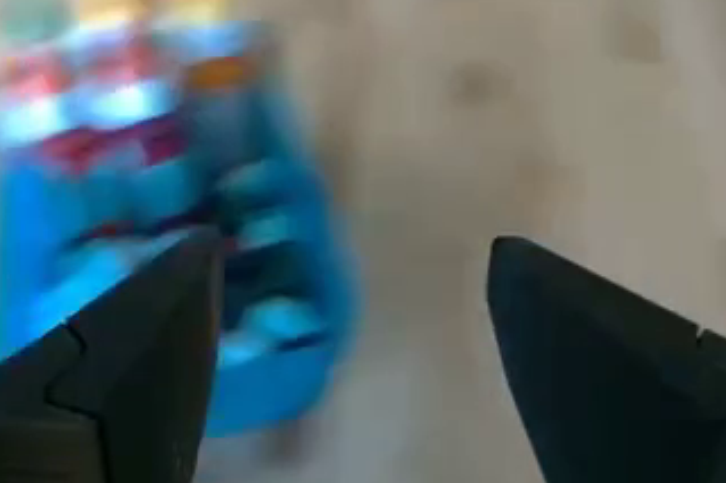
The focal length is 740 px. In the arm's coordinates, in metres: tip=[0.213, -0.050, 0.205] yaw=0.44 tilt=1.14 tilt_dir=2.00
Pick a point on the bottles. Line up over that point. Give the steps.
Bottles: pixel (125, 91)
Going straight down, the gripper lands: below the image
Gap right in the image ≈ -0.083 m
Gap up in the image ≈ 0.172 m
Image right, in the arm's axes = (cos(yaw), sin(yaw)) = (cos(0.44), sin(0.44)) = (0.905, 0.426)
Image up, in the arm's axes = (-sin(yaw), cos(yaw)) = (-0.426, 0.905)
Move = gap right * image right + gap up * image up = -0.083 * (0.905, 0.426) + 0.172 * (-0.426, 0.905) = (-0.148, 0.120) m
Target = tip + move = (0.213, -0.050) + (-0.148, 0.120) = (0.065, 0.070) m
Length of the move = sqrt((-0.148)^2 + 0.120^2) = 0.191 m
Lined up before the move (within 0.02 m)? 0.191 >= 0.02, so no
